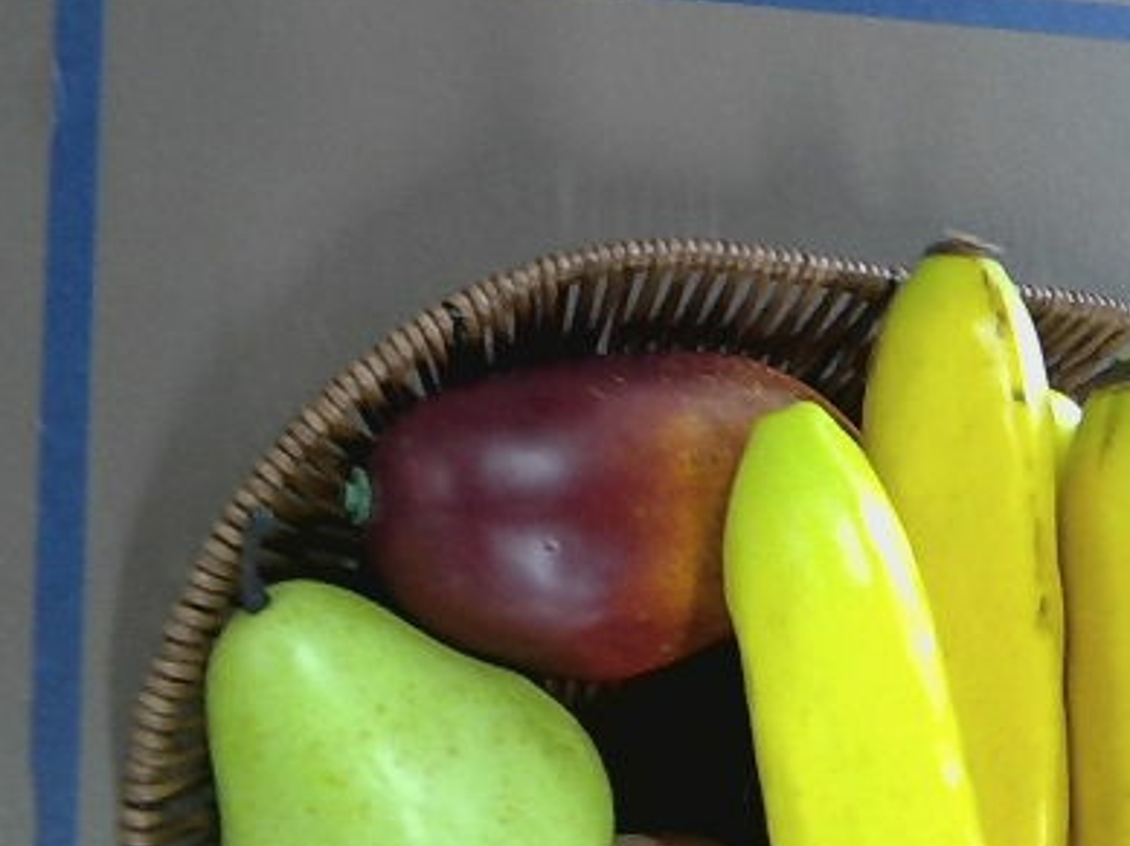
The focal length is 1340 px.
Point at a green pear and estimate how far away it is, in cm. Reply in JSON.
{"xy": [413, 800], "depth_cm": 23.3}
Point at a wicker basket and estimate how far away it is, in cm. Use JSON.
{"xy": [800, 309], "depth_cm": 29.2}
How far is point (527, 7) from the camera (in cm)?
33.3
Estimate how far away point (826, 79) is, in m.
0.36
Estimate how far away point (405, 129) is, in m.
0.32
